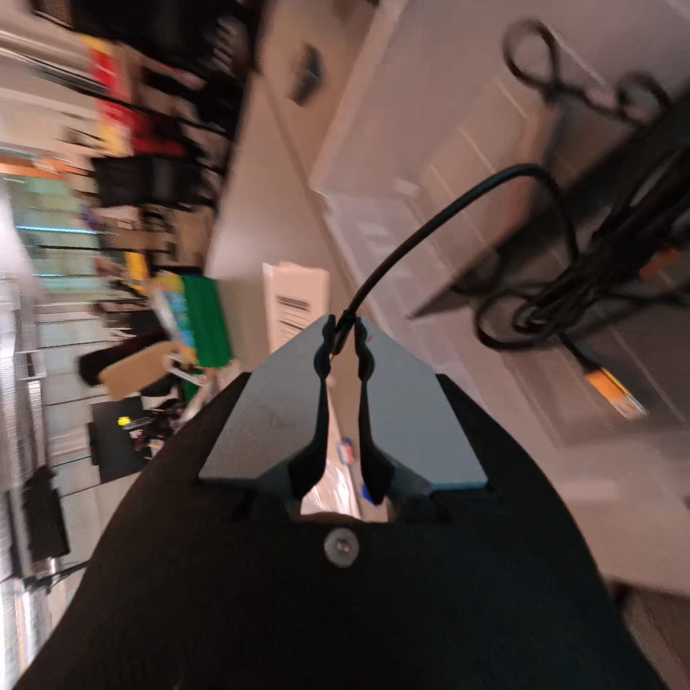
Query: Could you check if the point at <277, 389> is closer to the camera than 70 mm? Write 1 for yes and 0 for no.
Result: 0
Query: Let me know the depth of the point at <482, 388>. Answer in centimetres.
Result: Approx. 25.6 cm.
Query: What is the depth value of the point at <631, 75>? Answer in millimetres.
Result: Approx. 166 mm.
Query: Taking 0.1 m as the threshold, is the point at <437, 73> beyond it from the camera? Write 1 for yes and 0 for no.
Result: 1
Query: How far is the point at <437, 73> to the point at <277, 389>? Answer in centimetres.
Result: Approx. 24.7 cm.
